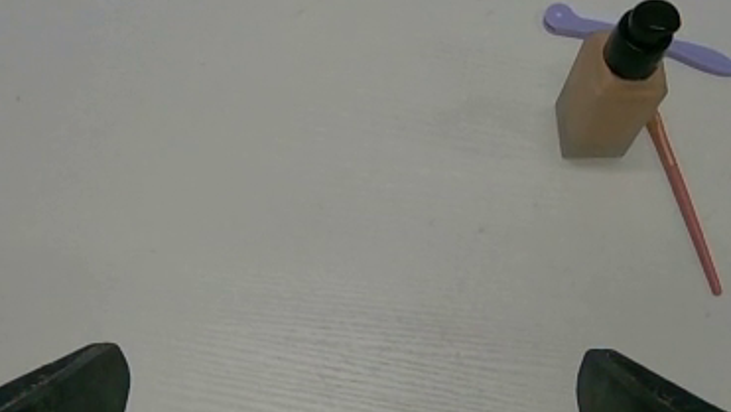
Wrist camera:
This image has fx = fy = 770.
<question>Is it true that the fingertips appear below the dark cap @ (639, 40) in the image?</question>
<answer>Yes</answer>
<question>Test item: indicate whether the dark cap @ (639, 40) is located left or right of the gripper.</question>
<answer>Right</answer>
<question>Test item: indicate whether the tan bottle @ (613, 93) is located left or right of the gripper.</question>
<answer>Right</answer>
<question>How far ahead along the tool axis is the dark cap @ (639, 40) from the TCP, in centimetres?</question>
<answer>17.5cm</answer>
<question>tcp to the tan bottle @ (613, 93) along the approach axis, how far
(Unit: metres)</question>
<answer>0.179m</answer>
